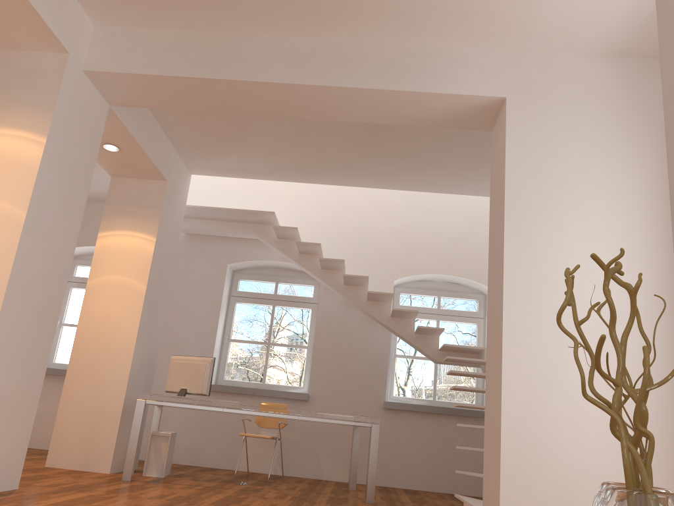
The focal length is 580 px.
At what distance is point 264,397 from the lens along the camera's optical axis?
24.6 ft

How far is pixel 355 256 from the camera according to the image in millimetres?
8004

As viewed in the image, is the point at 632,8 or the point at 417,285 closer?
the point at 632,8

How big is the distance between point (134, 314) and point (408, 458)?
147 inches

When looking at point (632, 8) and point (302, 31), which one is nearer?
point (632, 8)

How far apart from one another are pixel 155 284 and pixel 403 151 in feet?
9.74

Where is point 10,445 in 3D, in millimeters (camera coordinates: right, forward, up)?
(-2172, 3879, -1275)

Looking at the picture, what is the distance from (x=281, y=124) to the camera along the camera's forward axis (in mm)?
5714

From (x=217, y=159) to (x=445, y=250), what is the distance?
330cm

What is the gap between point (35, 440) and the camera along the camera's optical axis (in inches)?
293

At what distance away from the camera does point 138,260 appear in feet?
19.9

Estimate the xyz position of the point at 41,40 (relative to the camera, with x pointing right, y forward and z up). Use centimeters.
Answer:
(-206, 408, 148)

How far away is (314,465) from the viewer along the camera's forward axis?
285 inches

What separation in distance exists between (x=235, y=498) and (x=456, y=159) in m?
3.83

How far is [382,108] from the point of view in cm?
449

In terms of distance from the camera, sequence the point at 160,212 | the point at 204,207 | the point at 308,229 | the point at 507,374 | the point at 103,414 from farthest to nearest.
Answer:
the point at 308,229, the point at 204,207, the point at 160,212, the point at 103,414, the point at 507,374

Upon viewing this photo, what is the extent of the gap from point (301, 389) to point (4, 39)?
5325 millimetres

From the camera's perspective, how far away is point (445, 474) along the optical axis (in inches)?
281

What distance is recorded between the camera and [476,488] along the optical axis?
7082 mm

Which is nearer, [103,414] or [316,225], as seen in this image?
[103,414]

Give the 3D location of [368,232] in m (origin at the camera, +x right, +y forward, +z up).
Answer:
(0.44, 8.10, 0.29)

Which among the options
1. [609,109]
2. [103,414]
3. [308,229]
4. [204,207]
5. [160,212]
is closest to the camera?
[609,109]

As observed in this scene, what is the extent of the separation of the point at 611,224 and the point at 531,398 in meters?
1.28
